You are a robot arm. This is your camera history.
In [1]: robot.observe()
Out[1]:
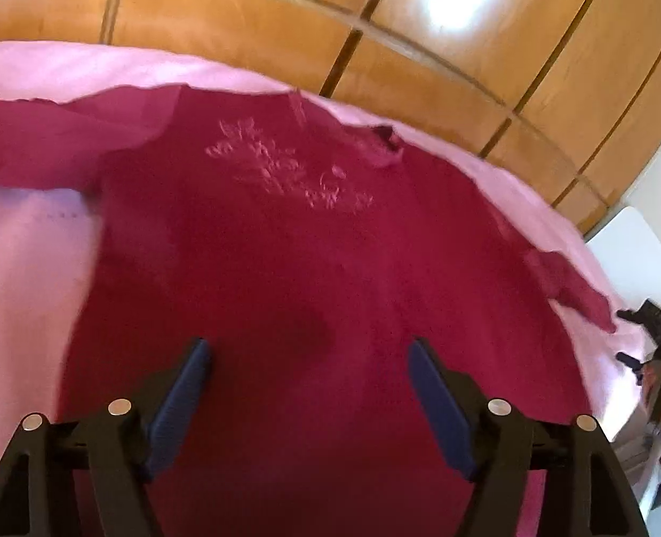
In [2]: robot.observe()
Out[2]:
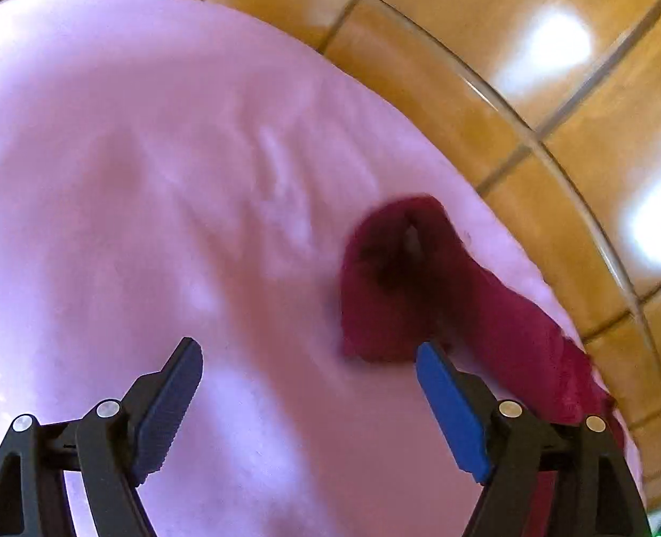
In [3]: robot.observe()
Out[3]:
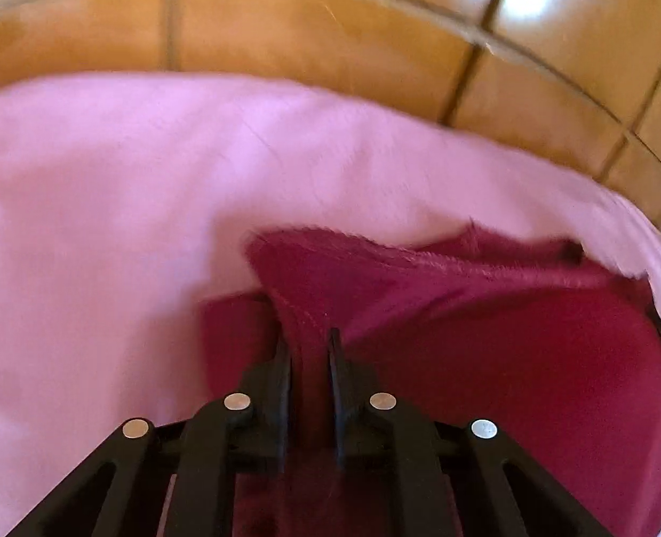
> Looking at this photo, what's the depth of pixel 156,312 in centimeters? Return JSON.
{"value_cm": 14.2}
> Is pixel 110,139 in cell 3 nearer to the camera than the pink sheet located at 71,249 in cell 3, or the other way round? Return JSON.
{"value": "pink sheet located at 71,249 in cell 3"}
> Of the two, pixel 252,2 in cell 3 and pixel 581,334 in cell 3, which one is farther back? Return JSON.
{"value": "pixel 252,2 in cell 3"}
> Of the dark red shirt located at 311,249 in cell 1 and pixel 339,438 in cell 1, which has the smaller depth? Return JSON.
{"value": "pixel 339,438 in cell 1"}
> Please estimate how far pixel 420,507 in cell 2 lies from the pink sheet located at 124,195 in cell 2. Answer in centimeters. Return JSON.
{"value_cm": 23.0}
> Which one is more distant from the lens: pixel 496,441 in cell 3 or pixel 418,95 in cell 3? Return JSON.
{"value": "pixel 418,95 in cell 3"}
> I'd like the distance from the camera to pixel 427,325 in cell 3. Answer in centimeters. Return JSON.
{"value_cm": 15.9}
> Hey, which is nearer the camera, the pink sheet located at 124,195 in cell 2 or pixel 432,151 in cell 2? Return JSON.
{"value": "pink sheet located at 124,195 in cell 2"}
